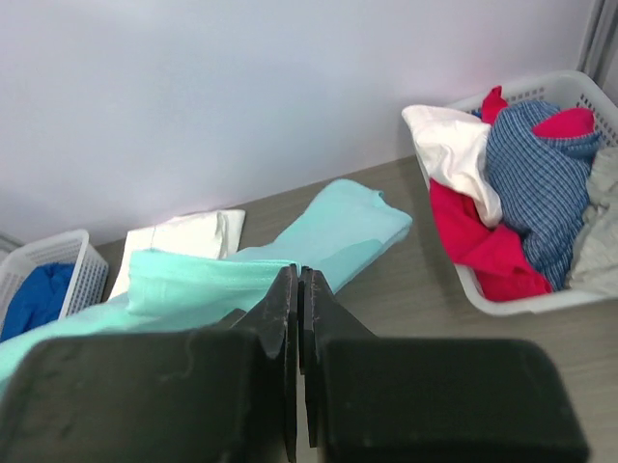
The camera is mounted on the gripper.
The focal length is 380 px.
please estimate depth for the spot at (137,217)
(Unit: cm) Digits only.
83.1
Which is at less depth: the spot at (528,135) or the spot at (441,288)?
spot at (528,135)
closer to camera: the spot at (472,39) or the spot at (349,444)?
spot at (349,444)
What depth would a depth sensor at the camera report for the spot at (87,35) (cm)? Digits only.
49.1
Give me the depth of the spot at (489,269). (Unit: cm) Digits only.
45.0
